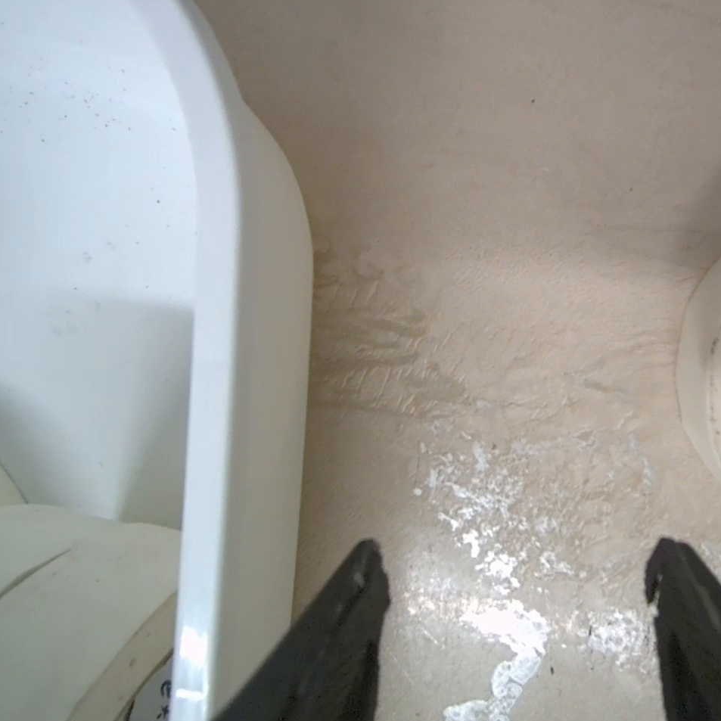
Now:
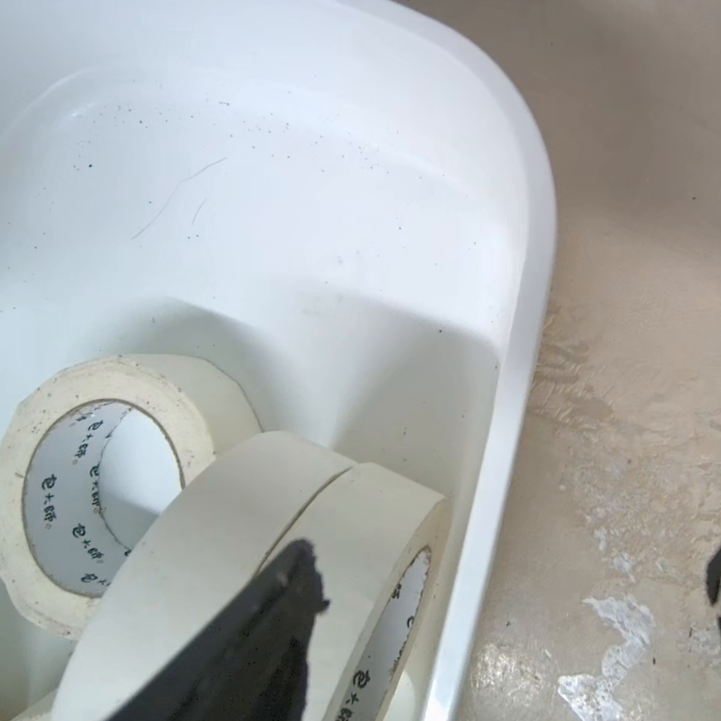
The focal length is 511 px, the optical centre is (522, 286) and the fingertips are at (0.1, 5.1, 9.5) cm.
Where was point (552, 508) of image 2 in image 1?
[409, 517]
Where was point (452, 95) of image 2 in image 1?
out of view
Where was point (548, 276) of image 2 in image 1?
[253, 234]
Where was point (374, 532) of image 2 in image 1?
[51, 657]
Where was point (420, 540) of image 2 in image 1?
[154, 646]
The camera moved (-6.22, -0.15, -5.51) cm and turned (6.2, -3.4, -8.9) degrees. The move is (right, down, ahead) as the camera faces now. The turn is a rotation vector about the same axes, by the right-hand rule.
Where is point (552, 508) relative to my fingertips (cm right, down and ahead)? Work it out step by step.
In image 1: (409, 517)
Lens distortion: small
Without the rotation = (409, 517) rotated by (-6.2, 3.4, 8.9) degrees = (395, 564)
Disparity in x = 395 - 552 = -157 px
Pixels from centre = 395 - 522 = -127 px
Depth = (focal length × move right - pixels from centre × move ahead) / disparity = (511 × (-6.22) - (-127) × (-5.51)) / (-157) = (-3178.42 - 699.77) / (-157) = -3878.19 / (-157) = 24.7 cm
Right of the camera ≈ 1.5 cm
Down from the camera ≈ 10.0 cm
Offset = (right, down, depth) - fingertips = (1.5, 10.0, 24.7) - (0.1, 5.1, 9.5) = (1.4, 4.9, 15.2) cm
If I closed now, would that point be between the fingertips? no
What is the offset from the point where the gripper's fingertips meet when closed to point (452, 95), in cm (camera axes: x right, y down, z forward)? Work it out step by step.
In image 1: out of view, so can't triangulate
Depth by eye ≈ 19.9 cm
Right of the camera ≈ -2.7 cm
Down from the camera ≈ -6.9 cm
Offset = (right, down, depth) - fingertips = (-2.7, -6.9, 19.9) - (0.1, 5.1, 9.5) = (-2.8, -12.0, 10.4) cm
If I closed now, would that point be between the fingertips? no
